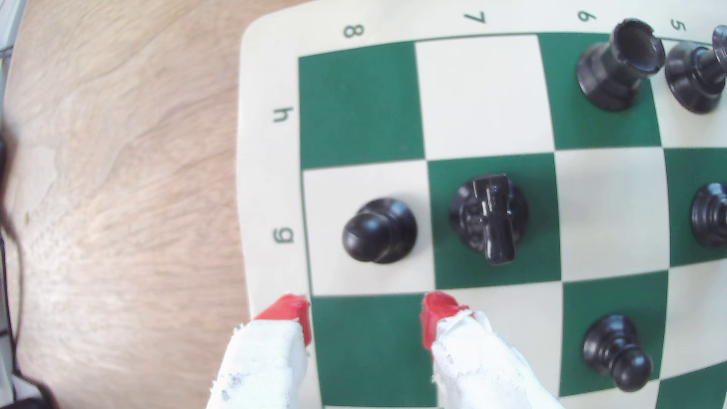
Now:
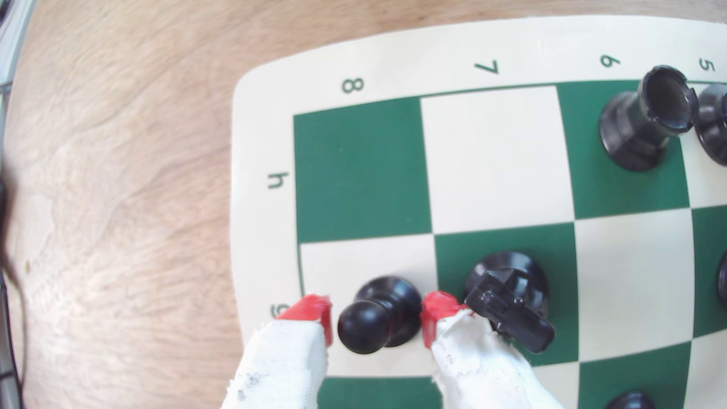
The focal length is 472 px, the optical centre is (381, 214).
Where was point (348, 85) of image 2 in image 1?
[349, 31]
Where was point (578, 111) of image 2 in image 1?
[557, 57]
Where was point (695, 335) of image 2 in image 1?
[672, 265]
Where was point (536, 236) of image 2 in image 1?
[520, 164]
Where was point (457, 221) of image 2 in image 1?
[448, 148]
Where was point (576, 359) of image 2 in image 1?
[559, 279]
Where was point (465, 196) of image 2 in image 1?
[455, 127]
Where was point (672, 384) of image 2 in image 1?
[653, 312]
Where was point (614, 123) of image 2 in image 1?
[590, 68]
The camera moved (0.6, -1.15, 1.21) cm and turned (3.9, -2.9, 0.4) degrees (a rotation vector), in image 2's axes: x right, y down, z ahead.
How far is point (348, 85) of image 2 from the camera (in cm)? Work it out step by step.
Match in image 1: (349, 31)
Lens distortion: too large to triangulate
Depth ≈ 12.9 cm
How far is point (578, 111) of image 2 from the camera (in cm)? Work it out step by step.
Match in image 1: (557, 57)
Lens distortion: too large to triangulate
Depth ≈ 11.3 cm
